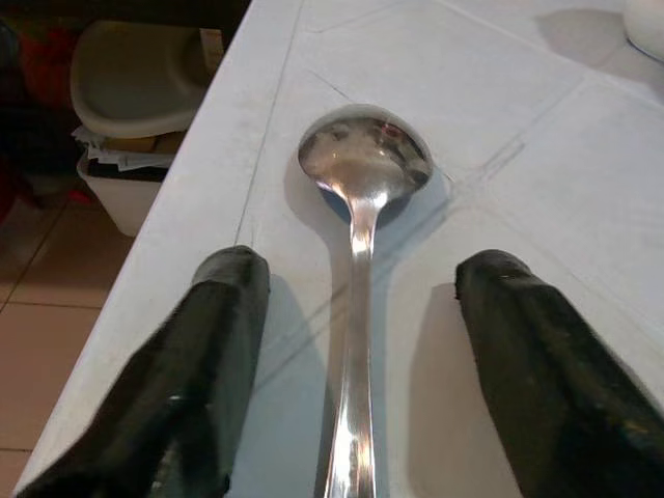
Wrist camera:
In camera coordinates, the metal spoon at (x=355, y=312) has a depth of 10.5 cm.
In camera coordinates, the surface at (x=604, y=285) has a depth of 11.8 cm.
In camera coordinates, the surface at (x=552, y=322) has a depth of 6.8 cm.
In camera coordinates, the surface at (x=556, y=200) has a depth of 14.1 cm.
